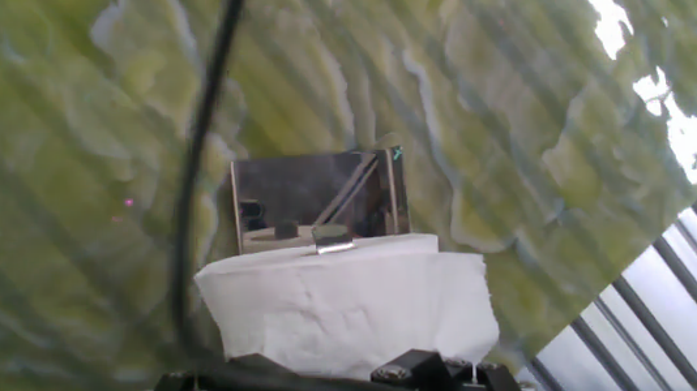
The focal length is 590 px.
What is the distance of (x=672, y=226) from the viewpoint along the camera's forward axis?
402 millimetres

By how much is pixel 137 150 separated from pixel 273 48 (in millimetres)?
98

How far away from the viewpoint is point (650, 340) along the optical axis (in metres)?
0.399

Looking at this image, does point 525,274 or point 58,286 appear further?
point 525,274

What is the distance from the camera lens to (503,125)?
1.241ft

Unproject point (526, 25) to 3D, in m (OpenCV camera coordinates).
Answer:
(0.115, -0.110, 0.383)

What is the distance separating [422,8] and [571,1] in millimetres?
102

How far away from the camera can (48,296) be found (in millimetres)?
325

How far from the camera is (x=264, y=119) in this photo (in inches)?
13.74

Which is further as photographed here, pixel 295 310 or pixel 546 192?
pixel 546 192

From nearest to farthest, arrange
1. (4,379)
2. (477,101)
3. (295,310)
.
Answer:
(295,310)
(4,379)
(477,101)

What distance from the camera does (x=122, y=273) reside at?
1.090 ft

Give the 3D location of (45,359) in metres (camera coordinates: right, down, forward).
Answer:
(-0.166, 0.090, 0.324)

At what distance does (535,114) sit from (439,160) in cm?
7.3

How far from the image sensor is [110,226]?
331 millimetres

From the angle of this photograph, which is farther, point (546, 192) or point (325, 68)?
point (546, 192)

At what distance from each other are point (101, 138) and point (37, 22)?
0.235ft

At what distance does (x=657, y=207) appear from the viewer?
15.70 inches

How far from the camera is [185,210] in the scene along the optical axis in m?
0.339

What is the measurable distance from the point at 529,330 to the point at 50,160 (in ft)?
0.998

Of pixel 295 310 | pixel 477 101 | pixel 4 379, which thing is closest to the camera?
pixel 295 310

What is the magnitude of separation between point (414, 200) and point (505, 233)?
0.064 m

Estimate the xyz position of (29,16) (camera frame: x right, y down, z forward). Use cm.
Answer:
(-17.5, -9.9, 32.5)
